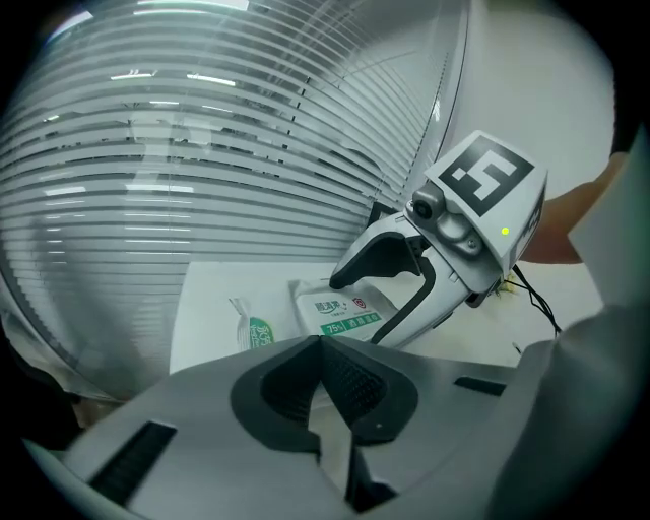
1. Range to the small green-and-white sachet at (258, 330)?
Roughly 113 millimetres
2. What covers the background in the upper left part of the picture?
It is a set of horizontal window blinds.
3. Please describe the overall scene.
The view shows an indoor space with a white table on which white and green plastic packages rest. A gripper reaches towards the packages from the right, and the jaws of another gripper appear in the foreground. Slatted blinds fill much of the background.
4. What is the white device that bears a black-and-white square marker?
It is a gripper with dark jaws.
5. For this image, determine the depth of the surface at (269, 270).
Roughly 237 millimetres
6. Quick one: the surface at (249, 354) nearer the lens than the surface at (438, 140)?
Yes
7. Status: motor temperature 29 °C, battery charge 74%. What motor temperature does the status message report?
The reported motor temperature is 29 °C.
